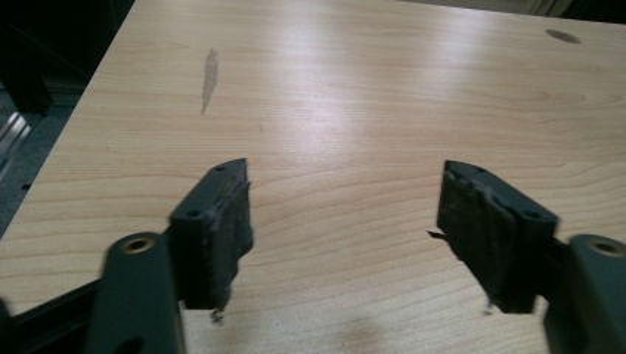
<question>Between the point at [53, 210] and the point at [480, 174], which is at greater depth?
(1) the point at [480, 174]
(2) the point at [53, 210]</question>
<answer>2</answer>
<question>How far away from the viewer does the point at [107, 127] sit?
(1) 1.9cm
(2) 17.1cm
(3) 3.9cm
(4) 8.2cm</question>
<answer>2</answer>
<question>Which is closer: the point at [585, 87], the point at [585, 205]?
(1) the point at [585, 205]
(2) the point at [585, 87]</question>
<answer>1</answer>
